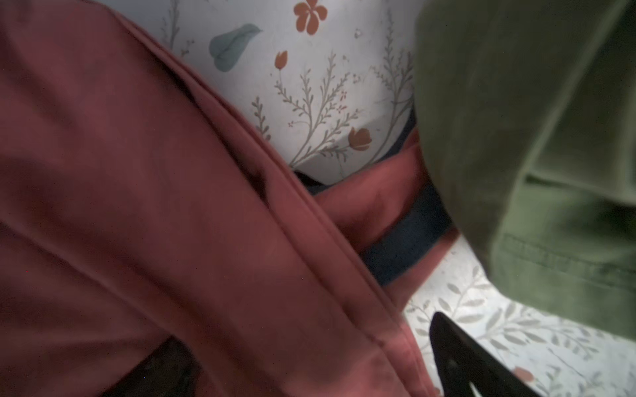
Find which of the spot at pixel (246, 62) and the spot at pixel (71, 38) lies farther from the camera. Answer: Probably the spot at pixel (246, 62).
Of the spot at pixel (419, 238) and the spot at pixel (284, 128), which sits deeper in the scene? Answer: It would be the spot at pixel (284, 128).
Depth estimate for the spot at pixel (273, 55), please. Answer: Depth: 4.5 in.
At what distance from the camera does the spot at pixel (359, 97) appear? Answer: 4.2 in or so.
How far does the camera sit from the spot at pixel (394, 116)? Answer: Around 4.1 in.
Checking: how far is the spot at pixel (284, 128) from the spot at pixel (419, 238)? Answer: I get 3.3 in.
